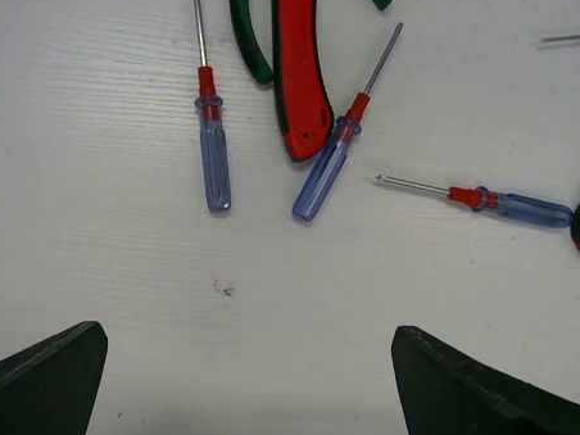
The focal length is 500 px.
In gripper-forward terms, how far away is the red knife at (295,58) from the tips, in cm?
26.0
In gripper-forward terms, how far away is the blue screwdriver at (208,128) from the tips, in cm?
22.2
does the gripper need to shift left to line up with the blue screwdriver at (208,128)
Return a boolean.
True
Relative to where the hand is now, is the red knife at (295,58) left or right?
right
